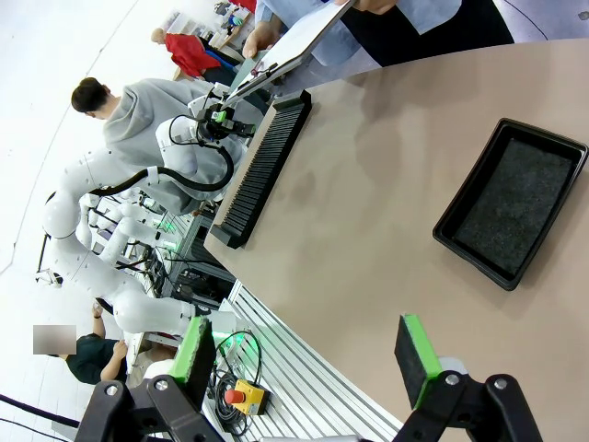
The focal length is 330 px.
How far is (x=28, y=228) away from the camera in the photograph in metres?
3.731

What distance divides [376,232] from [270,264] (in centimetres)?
29.6

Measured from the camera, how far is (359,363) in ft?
1.440

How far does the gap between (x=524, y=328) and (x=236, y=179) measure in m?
0.977

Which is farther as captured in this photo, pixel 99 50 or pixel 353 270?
pixel 99 50

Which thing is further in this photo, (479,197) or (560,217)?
(479,197)

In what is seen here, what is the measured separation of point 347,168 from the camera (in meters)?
0.649

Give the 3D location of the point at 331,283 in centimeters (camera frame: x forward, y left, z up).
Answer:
(55.5, -6.2, -9.4)

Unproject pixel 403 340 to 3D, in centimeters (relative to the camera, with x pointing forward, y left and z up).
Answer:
(12.2, -4.3, -4.5)

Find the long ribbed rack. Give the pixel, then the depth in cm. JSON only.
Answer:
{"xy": [262, 166], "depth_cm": 94.1}

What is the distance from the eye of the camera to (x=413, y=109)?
0.554 metres

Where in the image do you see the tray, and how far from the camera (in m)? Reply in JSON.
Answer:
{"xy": [515, 203], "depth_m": 0.330}

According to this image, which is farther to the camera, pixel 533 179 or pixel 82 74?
pixel 82 74

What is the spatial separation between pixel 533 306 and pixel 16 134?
5.329 metres

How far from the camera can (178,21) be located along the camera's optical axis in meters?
3.956

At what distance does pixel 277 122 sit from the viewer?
98.7 cm

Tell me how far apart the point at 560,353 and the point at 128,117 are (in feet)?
5.369

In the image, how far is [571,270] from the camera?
256 millimetres

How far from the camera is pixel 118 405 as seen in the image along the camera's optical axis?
8.5 centimetres
